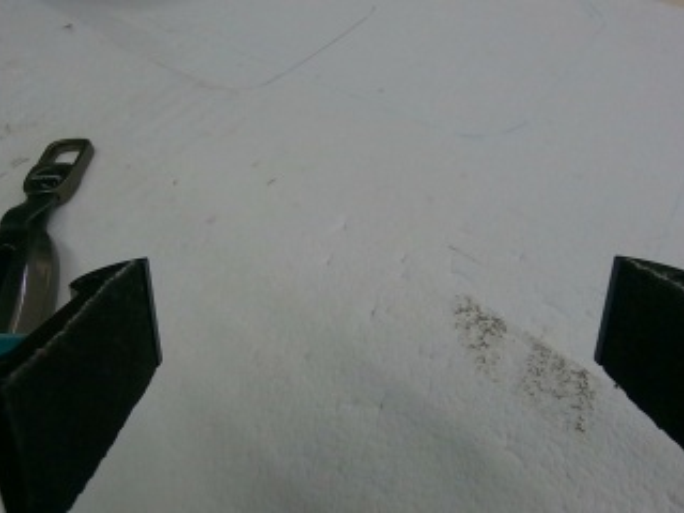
- Measure the straight-line distance from the surface at (629,238) to the dark fob seen at (3,266). In millimeters, please. A rough figure will do.
- I'd say 234mm.
- Measure the straight-line distance from the surface at (246,313) to the surface at (524,88). In millimeters, please. A rough figure will do.
- I'd say 190mm.
- Measure the straight-line distance from the surface at (405,285) to the surface at (501,110). In millimeters, please. A rough figure will do.
- I'd say 122mm.
- Measure the straight-line distance from the surface at (263,263) to the surface at (114,231). In millimeters, please. A rough figure will do.
- I'd say 67mm.
- What's the depth of the surface at (246,313) in this frame, in millimeters? A rough figure will do.
- 165mm from the camera.
